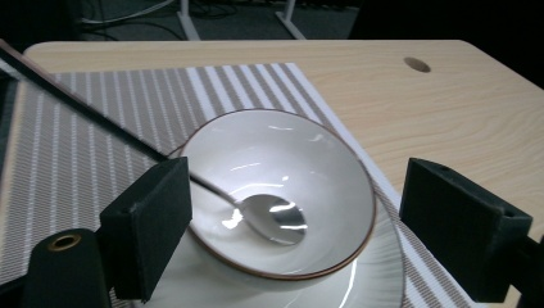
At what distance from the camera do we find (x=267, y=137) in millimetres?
198

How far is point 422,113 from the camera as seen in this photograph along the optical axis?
15.00 inches

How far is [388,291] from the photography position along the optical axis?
6.85 inches

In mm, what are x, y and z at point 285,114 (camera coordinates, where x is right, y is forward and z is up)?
(9, 197, 28)

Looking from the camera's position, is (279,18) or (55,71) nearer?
(55,71)

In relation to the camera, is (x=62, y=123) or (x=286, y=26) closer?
(x=62, y=123)

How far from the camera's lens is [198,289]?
0.17 m

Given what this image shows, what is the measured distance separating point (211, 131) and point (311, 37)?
81.76 inches

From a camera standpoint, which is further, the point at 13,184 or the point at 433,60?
the point at 433,60

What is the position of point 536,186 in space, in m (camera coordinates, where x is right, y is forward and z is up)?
(0.314, 0.329, -0.039)

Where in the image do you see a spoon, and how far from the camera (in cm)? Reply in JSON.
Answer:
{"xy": [273, 217], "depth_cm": 19.6}

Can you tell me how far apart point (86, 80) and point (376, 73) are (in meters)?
0.38

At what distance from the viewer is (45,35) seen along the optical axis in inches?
46.35

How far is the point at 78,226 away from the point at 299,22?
230.3cm

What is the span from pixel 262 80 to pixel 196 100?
0.306ft

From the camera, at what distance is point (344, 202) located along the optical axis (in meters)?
0.18

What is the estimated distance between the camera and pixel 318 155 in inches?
7.71

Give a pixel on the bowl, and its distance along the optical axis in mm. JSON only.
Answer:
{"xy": [276, 145], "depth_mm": 200}

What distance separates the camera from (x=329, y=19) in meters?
2.36
